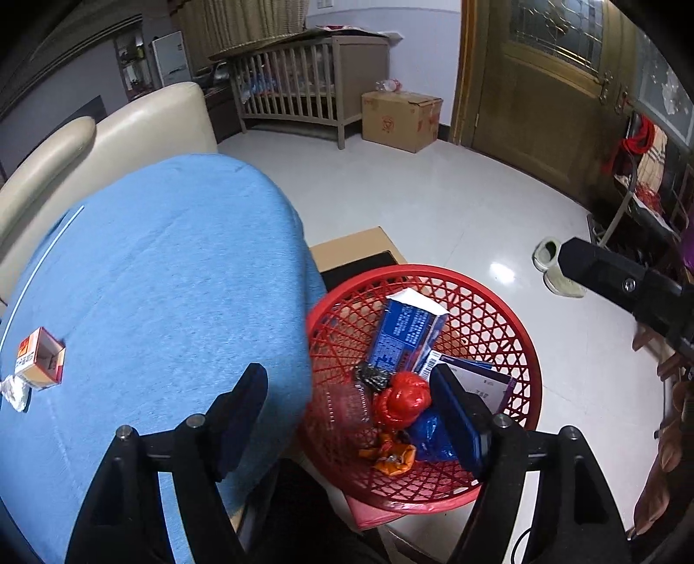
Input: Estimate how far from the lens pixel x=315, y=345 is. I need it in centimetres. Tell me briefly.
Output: Around 25.5 centimeters.
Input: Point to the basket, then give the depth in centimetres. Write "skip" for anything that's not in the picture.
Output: x=516, y=330, 23.4 centimeters
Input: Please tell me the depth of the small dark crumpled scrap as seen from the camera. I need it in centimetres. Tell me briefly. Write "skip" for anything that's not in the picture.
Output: Looks like 30.0 centimeters.
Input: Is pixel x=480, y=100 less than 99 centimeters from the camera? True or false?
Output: False
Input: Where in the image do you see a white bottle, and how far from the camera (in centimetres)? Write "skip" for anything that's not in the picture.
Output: skip
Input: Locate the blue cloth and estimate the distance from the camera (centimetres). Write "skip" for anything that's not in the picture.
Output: x=165, y=282, 22.3 centimeters
